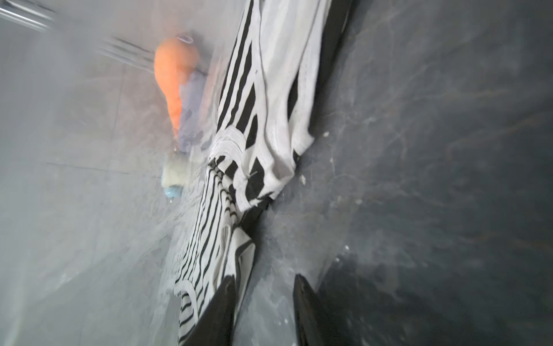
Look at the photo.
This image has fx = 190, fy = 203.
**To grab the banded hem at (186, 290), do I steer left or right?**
Left

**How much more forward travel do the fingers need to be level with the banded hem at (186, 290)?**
10.2cm

